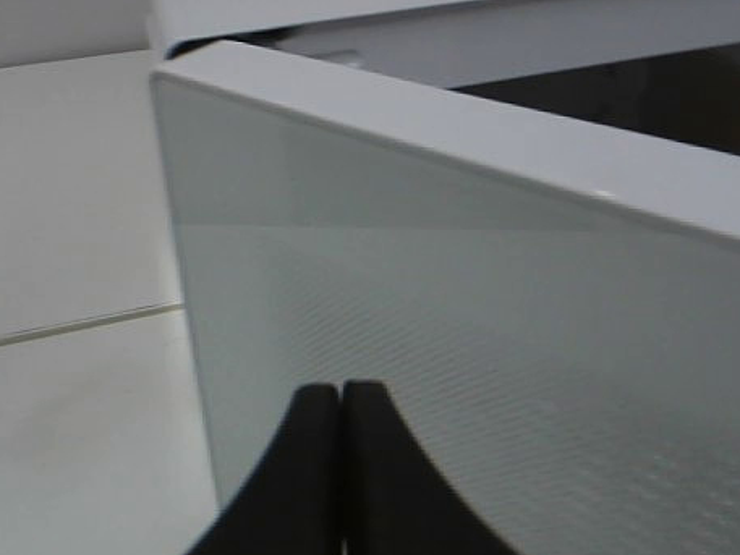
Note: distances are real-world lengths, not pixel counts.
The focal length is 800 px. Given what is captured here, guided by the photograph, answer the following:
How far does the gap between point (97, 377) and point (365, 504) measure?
0.458 meters

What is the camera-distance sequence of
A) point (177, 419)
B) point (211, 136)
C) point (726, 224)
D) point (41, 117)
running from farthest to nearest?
point (41, 117) → point (177, 419) → point (211, 136) → point (726, 224)

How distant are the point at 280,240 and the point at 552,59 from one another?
12.1 centimetres

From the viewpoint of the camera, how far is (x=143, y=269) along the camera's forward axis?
613 millimetres

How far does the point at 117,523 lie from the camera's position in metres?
0.413

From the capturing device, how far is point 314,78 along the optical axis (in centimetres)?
19.9

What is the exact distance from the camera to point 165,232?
0.657m

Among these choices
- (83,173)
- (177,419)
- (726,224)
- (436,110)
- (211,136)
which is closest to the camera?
(726,224)

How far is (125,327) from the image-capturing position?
1.815 ft

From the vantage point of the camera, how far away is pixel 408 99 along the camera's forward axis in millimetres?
184

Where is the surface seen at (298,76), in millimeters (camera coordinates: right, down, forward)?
(-18, -51, 201)

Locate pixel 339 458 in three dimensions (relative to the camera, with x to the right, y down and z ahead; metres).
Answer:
(-0.004, 0.022, 0.099)

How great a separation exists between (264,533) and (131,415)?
426 mm

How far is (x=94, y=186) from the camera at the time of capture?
28.84 inches

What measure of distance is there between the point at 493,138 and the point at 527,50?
0.380 ft

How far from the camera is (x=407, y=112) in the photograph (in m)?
0.179

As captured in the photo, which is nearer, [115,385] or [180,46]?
[180,46]

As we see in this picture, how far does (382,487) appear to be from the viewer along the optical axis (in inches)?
3.48

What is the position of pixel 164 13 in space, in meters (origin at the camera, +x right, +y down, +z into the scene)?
(-0.066, -0.085, 0.253)

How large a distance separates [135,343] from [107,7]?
60.4cm

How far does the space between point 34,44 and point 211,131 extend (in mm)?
891

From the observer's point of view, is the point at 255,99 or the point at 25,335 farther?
the point at 25,335

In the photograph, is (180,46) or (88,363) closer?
(180,46)
